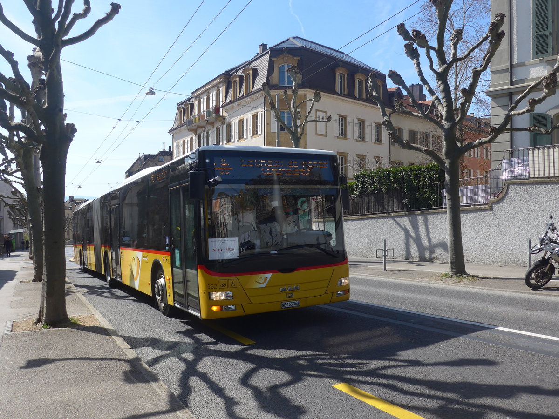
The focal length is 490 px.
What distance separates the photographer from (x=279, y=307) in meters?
7.07

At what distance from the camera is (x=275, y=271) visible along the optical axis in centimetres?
700

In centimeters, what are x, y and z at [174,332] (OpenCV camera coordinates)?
(-163, 192, 762)

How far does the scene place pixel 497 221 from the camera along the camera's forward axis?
1639 centimetres

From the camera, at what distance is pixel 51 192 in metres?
7.95

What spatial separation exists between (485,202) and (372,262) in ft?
17.0

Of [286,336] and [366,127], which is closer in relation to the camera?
[286,336]

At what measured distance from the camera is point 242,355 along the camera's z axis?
6.06m

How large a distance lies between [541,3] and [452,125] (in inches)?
311

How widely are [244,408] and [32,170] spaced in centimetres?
1387

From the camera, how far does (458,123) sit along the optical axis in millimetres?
13539

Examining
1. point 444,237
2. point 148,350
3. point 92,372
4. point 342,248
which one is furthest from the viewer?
point 444,237

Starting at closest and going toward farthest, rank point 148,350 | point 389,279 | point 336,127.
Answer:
1. point 148,350
2. point 389,279
3. point 336,127

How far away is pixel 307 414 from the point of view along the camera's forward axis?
4121 mm

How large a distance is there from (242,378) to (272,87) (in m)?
32.7

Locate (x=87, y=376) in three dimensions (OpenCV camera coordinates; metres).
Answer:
(-2.03, 1.77, 5.18)

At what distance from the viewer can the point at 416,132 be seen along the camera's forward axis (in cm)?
4591

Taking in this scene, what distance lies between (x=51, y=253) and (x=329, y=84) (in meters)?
32.6

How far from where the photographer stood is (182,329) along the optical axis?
7836mm

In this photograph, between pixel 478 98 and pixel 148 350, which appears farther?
pixel 478 98

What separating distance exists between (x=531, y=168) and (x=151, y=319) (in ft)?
42.4

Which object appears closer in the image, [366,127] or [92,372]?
[92,372]

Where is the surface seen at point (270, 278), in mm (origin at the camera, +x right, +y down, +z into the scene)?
(-123, 979, 6969)
